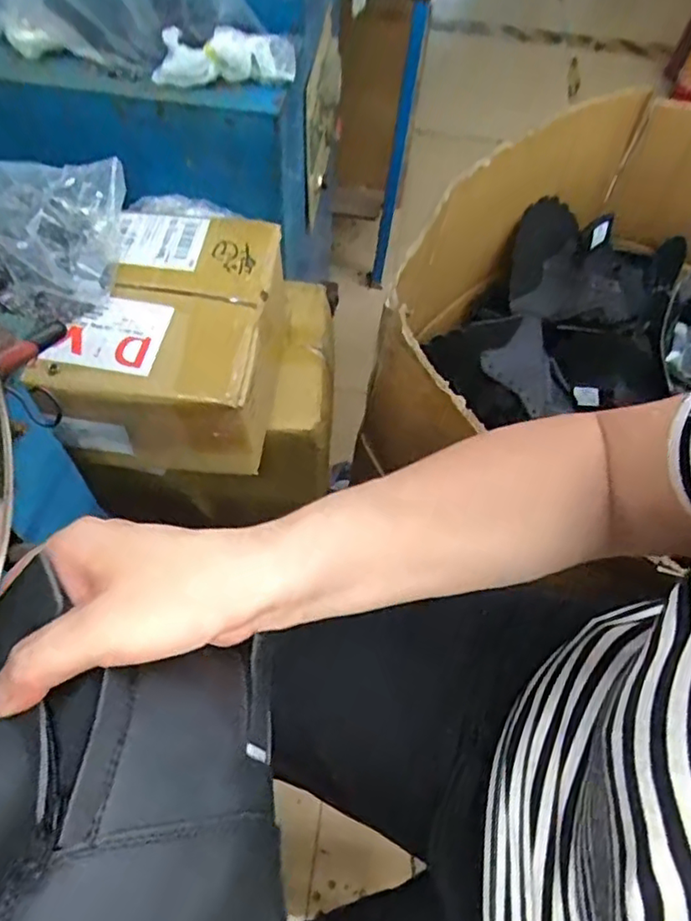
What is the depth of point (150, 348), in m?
0.55
